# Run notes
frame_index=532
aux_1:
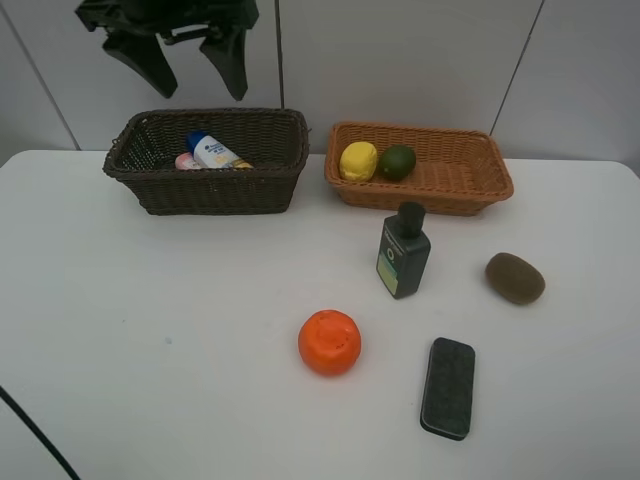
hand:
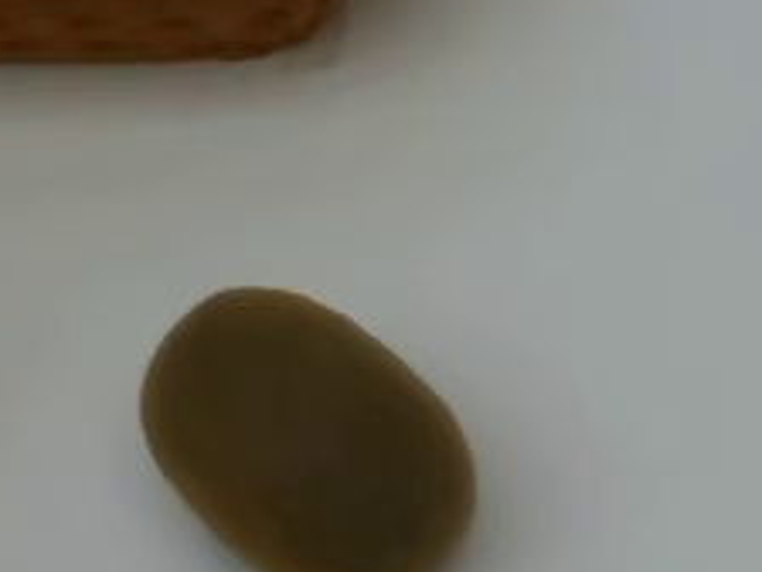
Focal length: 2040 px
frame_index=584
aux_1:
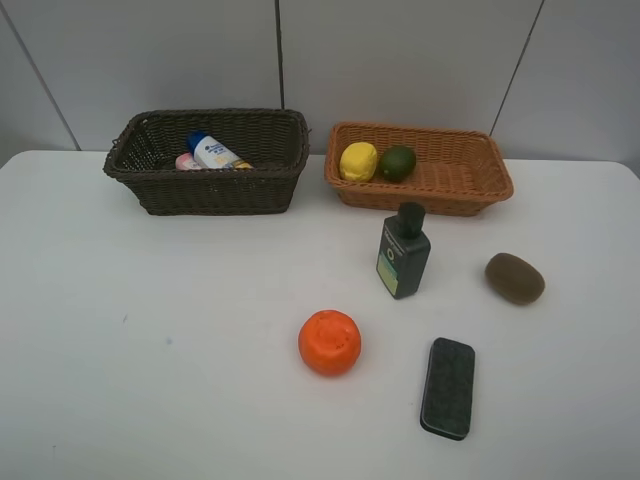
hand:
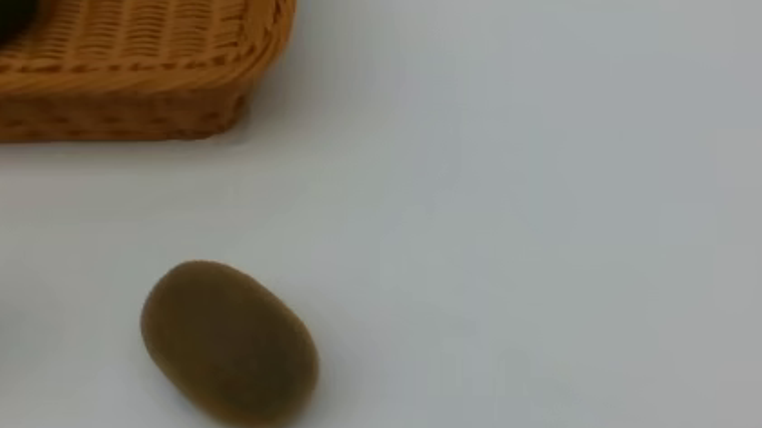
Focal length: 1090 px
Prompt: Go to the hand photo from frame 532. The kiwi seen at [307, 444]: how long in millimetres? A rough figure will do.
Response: 82 millimetres.

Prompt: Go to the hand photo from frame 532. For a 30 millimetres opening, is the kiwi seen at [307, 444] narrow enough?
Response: No.

